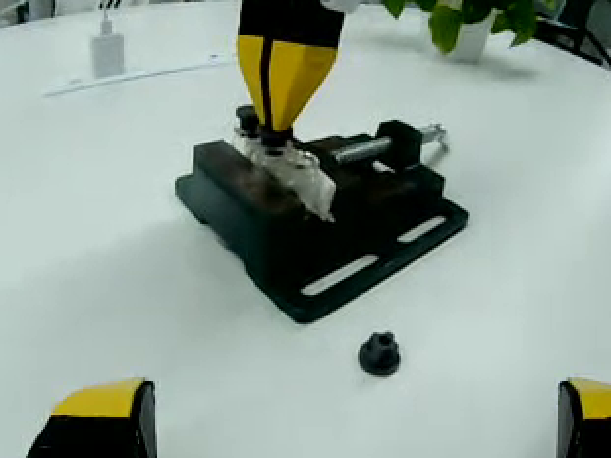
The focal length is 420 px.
Q: Distance of point x=580, y=268 relative to the vise located at x=321, y=221?
A) 0.091 m
B) 0.188 m
C) 0.269 m
D) 0.131 m
A: B) 0.188 m
Q: What distance is there between point x=594, y=350 and point x=177, y=354?
A) 0.104 m
B) 0.214 m
A: B) 0.214 m
Q: How much distance separates the camera from the vise located at x=321, y=221?
A) 0.331 m
B) 0.207 m
C) 0.531 m
A: B) 0.207 m
Q: please estimate depth for point x=594, y=350
A) 0.183 m
B) 0.127 m
C) 0.088 m
A: A) 0.183 m
Q: depth check: point x=480, y=227 beyond point x=177, y=354?
A) Yes
B) No
A: A) Yes
Q: dist point x=582, y=166 to point x=480, y=227?
A) 0.154 m
B) 0.380 m
C) 0.098 m
D) 0.242 m
A: D) 0.242 m
Q: How far off is point x=580, y=276 from point x=336, y=160?
A) 0.107 m
B) 0.182 m
C) 0.063 m
D) 0.037 m
A: B) 0.182 m
